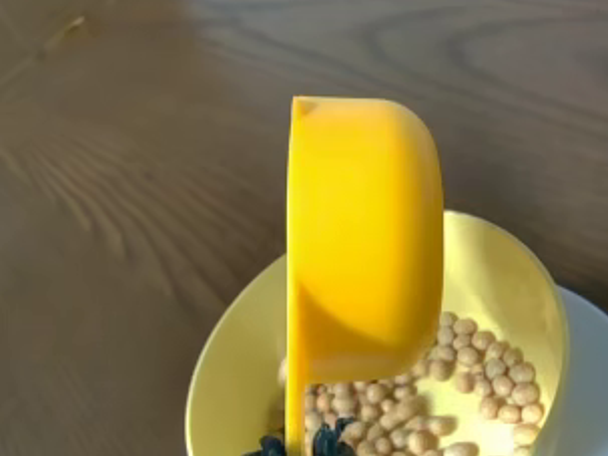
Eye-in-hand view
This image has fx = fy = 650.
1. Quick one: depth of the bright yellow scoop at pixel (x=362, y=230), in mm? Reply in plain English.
Relative to the camera, the bright yellow scoop at pixel (x=362, y=230) sits at a depth of 109 mm.
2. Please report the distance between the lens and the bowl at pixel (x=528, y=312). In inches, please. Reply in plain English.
Relative to the camera, the bowl at pixel (x=528, y=312) sits at a depth of 7.9 in.
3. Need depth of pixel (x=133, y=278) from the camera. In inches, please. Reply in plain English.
The camera is separated from pixel (x=133, y=278) by 16.6 in.
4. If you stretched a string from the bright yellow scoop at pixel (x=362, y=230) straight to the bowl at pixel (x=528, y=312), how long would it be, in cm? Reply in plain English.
Measured in 3D, the distance from the bright yellow scoop at pixel (x=362, y=230) to the bowl at pixel (x=528, y=312) is 11.2 cm.
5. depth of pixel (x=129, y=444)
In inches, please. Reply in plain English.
The estimated depth of pixel (x=129, y=444) from the camera is 12.7 in.
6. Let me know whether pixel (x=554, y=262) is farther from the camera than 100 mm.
Yes.
